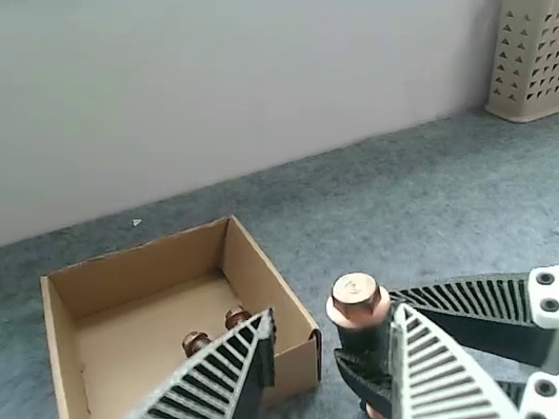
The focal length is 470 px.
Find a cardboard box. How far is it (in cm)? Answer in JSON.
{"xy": [120, 310], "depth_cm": 38.8}
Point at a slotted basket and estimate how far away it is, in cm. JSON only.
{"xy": [550, 46], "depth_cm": 56.6}
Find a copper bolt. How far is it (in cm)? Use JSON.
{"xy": [237, 311], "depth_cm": 35.7}
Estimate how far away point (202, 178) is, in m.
0.535
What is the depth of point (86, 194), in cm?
48.4
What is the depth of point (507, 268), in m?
0.405
